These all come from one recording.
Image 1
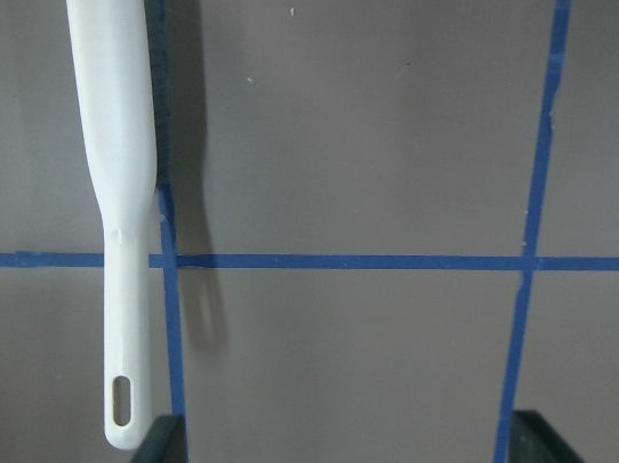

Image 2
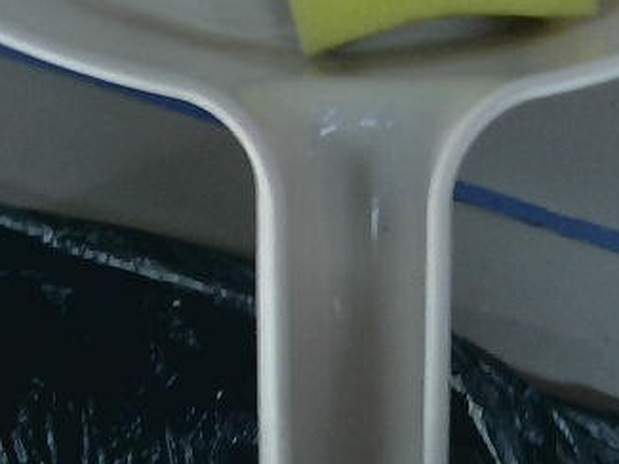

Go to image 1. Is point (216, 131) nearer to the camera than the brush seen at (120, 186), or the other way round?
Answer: brush seen at (120, 186)
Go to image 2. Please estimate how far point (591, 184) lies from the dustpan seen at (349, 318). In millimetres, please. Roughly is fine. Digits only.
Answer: 284
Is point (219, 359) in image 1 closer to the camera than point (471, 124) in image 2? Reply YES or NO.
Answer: NO
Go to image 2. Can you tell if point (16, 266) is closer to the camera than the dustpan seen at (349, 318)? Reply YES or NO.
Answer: NO
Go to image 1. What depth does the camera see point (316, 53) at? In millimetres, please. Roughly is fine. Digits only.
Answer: 322
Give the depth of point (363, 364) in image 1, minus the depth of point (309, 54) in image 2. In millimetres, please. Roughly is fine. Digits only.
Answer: 199
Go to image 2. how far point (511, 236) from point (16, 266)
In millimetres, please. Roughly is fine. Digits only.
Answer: 215
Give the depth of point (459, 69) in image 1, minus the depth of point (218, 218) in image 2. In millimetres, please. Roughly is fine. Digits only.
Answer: -72
